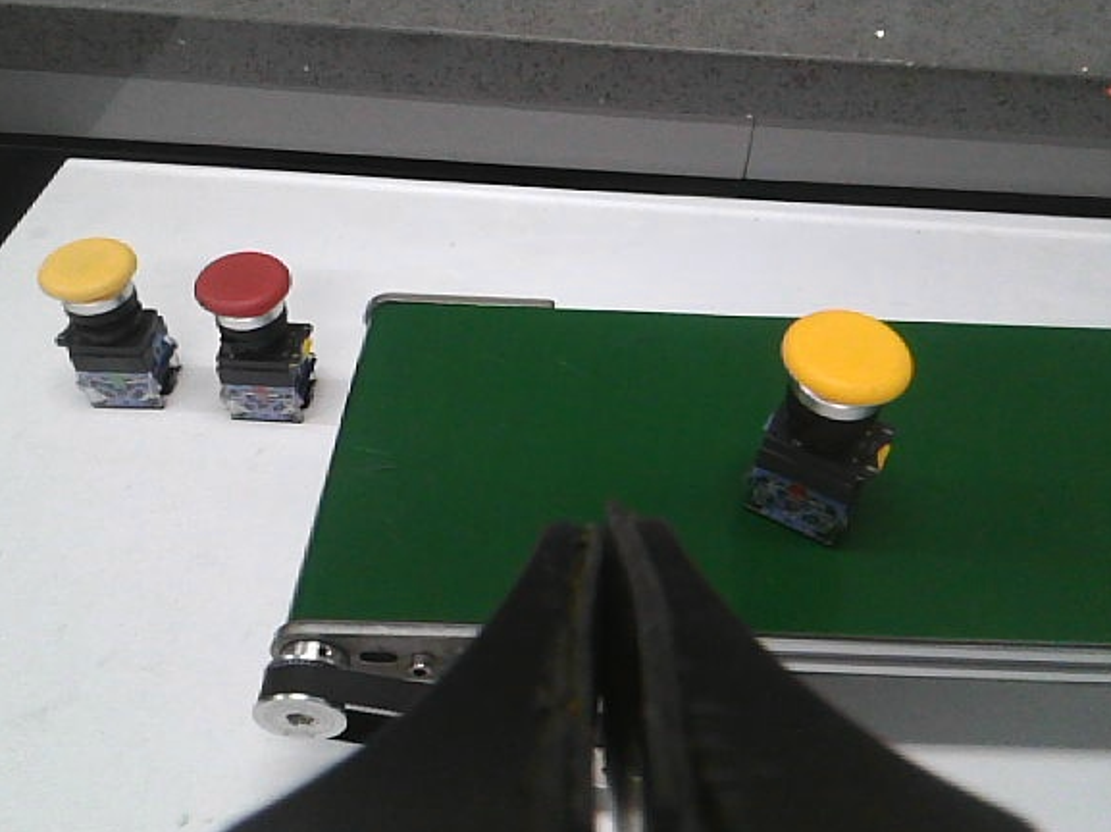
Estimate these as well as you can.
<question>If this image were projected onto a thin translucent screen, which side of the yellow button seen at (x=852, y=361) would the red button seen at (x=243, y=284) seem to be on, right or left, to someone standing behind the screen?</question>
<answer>right</answer>
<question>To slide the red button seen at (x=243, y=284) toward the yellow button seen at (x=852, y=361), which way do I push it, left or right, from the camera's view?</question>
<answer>right</answer>
